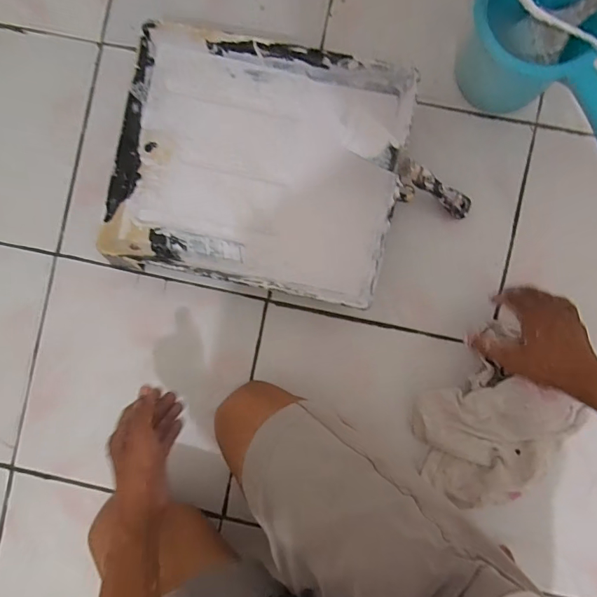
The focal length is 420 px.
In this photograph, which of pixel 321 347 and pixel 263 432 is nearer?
pixel 263 432

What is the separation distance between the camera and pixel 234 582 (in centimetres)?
43.6

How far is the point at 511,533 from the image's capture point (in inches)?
21.49

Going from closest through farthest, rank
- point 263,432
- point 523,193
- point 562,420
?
point 263,432, point 562,420, point 523,193

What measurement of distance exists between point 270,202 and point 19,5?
1.519ft

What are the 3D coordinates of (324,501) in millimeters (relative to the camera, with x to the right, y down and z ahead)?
(24, 188, 386)

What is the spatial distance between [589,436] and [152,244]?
2.019 feet

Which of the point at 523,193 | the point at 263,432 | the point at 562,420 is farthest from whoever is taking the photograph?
the point at 523,193

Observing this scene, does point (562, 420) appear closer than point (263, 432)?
No

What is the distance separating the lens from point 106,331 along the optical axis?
595mm

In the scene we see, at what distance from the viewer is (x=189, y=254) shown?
0.541 metres

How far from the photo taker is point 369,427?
1.876ft

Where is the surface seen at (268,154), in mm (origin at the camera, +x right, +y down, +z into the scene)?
(-39, -185, 537)

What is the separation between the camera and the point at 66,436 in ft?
1.926

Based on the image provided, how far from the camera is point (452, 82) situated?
1.867 ft

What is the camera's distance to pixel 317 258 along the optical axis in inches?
21.36

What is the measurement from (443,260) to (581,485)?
0.347 metres

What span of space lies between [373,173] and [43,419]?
22.21 inches

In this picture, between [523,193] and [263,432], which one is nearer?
[263,432]

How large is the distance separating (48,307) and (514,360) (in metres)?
0.600

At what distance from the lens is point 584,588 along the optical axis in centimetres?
55.2

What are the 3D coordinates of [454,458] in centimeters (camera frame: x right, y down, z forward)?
(20.8, 21.3, 55.5)

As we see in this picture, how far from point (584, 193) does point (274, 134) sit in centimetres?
41.2
